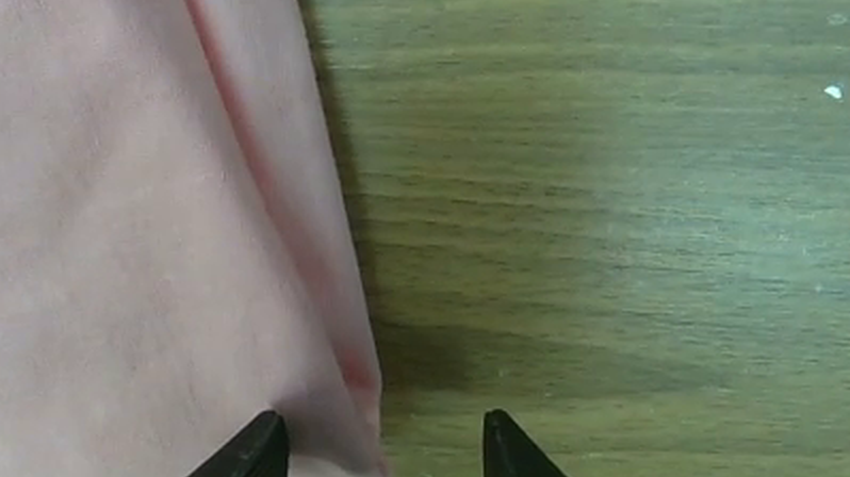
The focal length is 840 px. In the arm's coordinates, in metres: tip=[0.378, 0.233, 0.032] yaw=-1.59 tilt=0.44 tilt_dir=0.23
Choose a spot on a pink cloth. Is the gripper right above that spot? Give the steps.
Pink cloth: at (37, 220)
Where the gripper would land: (387, 407)
Error right in the image ≈ -0.059 m
Error up in the image ≈ 0.037 m
Image right, in the arm's axes = (cos(yaw), sin(yaw)) = (cos(-1.59), sin(-1.59)) = (-0.019, -1.000)
Image up, in the arm's axes = (-sin(yaw), cos(yaw)) = (1.000, -0.019)
Move = error right · image right + error up · image up = -0.059 · (-0.019, -1.000) + 0.037 · (1.000, -0.019) = (0.038, 0.058) m
New position = tip + move = (0.378, 0.233) + (0.038, 0.058) = (0.416, 0.291) m
Length of the move = √(0.038² + 0.058²) = 0.069 m
Lined up (within 0.02 m)? 0.069 ≥ 0.02, so no
